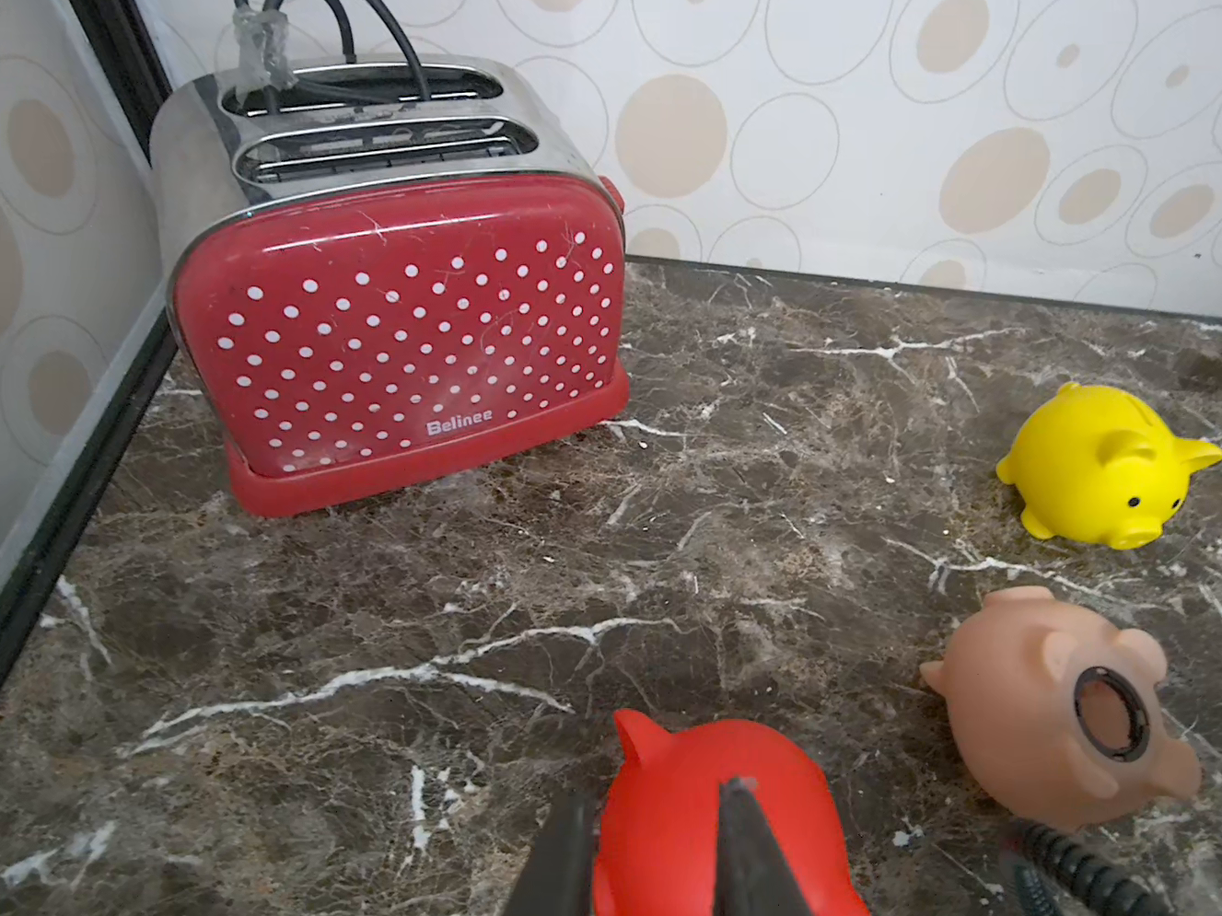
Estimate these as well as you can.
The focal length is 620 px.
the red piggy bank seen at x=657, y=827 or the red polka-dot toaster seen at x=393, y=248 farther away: The red polka-dot toaster
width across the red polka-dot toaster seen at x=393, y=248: 23 cm
